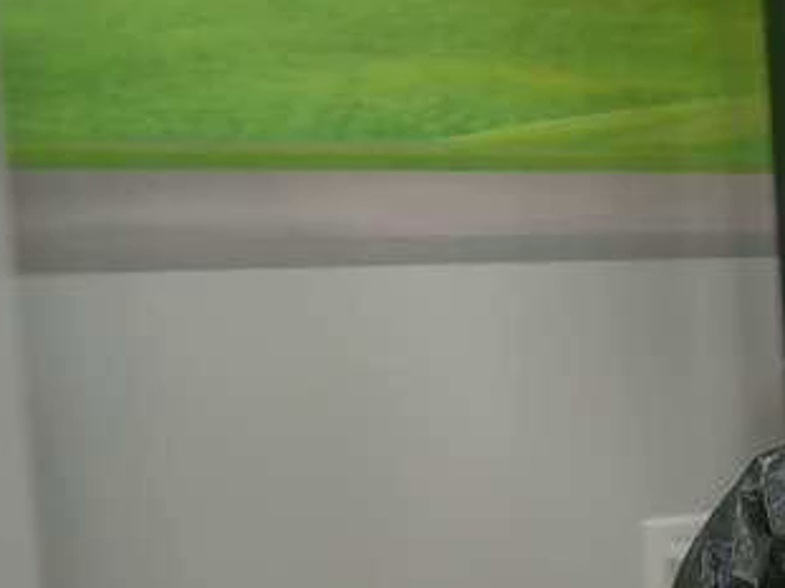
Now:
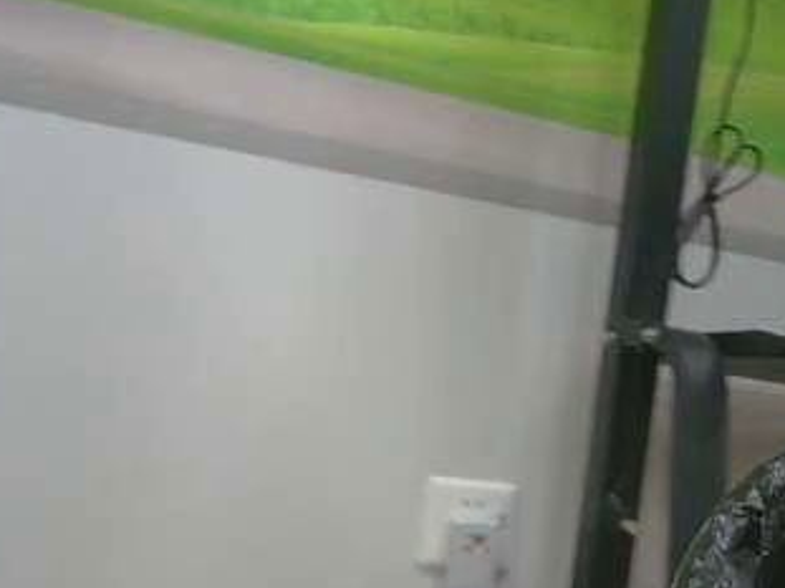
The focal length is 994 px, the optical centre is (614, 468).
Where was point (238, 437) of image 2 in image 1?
[470, 521]
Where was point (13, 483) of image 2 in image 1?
out of view
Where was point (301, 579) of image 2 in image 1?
out of view
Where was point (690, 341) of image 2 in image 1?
out of view
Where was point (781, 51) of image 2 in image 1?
out of view
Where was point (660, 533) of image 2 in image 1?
out of view
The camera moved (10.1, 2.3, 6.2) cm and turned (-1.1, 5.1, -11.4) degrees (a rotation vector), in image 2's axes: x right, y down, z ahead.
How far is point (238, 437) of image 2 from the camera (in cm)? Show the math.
Match in image 1: (470, 521)
Lens distortion: small
Corrected for the turn = (470, 521) rotated by (1.1, -5.1, 11.4) degrees = (373, 464)
Disparity in x = 373 − 238 = 135 px
Pixels from centre = 373 − 614 = -241 px
Depth = (focal length × move right − pixels from centre × move ahead) / disparity = (994 × 10.1 − (-241) × 6.2) / 135 = (10039.4 − (-1494.2)) / 135 = 11533.6 / 135 = 85.4 cm
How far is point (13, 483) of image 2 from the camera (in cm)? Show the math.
Match in image 1: out of view, so can't triangulate
Estimated depth ≈ 78.4 cm
